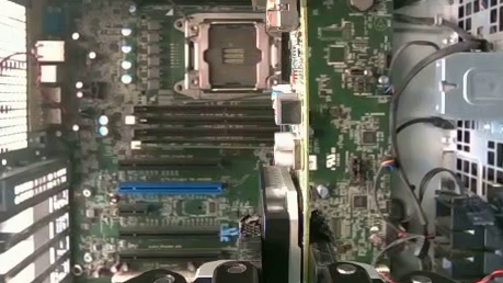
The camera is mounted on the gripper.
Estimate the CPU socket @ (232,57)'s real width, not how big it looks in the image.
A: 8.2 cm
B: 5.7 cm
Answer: A
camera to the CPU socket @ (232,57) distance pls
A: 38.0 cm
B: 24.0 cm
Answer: A
